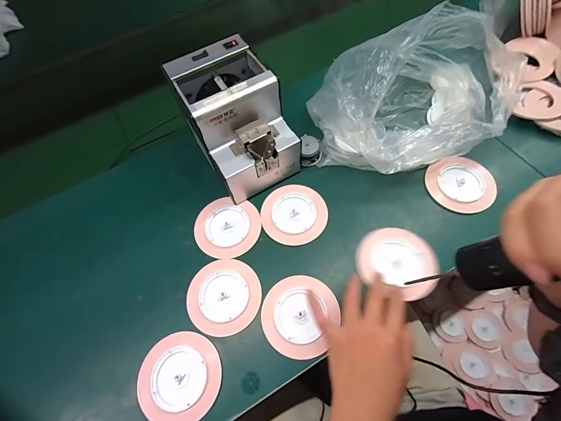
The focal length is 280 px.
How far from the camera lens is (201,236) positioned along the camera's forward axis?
1.421 ft

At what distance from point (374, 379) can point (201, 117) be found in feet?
1.181

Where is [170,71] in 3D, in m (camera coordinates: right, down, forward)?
(-0.151, -0.190, 0.390)

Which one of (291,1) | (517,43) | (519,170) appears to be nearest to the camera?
(519,170)

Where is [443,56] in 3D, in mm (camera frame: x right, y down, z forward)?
(279, -264, 486)

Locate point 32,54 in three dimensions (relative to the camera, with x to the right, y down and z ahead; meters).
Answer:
(-0.649, -0.407, 0.743)

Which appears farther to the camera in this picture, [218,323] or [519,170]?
[519,170]

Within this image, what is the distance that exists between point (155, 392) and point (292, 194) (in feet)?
1.046

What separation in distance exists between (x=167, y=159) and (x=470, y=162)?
517 millimetres

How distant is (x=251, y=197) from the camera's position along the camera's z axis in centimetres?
46.1

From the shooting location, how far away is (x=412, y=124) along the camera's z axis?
0.507m

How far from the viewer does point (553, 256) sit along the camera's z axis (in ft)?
0.491

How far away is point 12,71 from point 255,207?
0.761m

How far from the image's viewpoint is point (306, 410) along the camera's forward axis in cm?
47.4

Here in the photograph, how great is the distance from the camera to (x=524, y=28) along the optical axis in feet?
1.871

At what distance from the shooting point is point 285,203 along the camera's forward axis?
44.9 cm

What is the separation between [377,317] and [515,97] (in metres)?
0.396

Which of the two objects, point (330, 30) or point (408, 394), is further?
point (330, 30)

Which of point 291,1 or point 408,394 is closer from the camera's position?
point 408,394

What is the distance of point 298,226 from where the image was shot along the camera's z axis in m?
0.432

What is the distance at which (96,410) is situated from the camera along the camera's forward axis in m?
0.347

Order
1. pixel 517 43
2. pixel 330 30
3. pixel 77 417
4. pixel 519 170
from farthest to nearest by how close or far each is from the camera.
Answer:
pixel 330 30 > pixel 517 43 > pixel 519 170 > pixel 77 417

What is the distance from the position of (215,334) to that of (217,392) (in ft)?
0.212
